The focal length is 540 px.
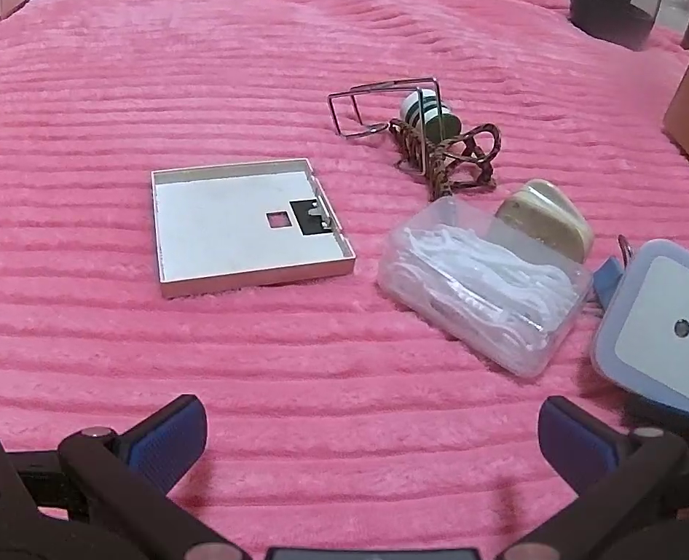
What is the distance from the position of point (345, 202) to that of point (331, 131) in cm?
7.4

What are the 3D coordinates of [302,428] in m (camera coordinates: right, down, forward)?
(-0.015, 0.053, 0.189)

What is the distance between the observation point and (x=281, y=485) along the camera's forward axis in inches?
6.79

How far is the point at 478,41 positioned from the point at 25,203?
416 millimetres

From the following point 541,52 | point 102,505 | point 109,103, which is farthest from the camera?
point 541,52

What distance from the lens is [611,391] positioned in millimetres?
214

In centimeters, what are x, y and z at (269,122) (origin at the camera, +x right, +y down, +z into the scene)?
(-4.9, -10.1, 33.9)

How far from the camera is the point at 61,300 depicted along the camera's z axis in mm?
215

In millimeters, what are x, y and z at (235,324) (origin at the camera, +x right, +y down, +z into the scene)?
(-45, 18, 220)

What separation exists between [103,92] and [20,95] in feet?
0.23

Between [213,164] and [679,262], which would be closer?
[679,262]

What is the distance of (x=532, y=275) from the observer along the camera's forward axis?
0.23 m

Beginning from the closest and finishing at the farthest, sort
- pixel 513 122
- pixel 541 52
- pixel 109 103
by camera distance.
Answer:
pixel 109 103 < pixel 513 122 < pixel 541 52

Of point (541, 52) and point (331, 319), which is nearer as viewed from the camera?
point (331, 319)

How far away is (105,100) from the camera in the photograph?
1.118ft

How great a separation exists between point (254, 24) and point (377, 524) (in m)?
0.45

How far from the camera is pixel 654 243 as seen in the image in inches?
7.95

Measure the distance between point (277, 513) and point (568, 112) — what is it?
1.237 feet

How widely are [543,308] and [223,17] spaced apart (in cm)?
42.0

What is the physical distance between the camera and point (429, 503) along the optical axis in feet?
0.57

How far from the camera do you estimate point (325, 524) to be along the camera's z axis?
164 millimetres

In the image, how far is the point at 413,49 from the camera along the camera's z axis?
456 mm

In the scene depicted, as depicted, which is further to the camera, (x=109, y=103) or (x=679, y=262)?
(x=109, y=103)
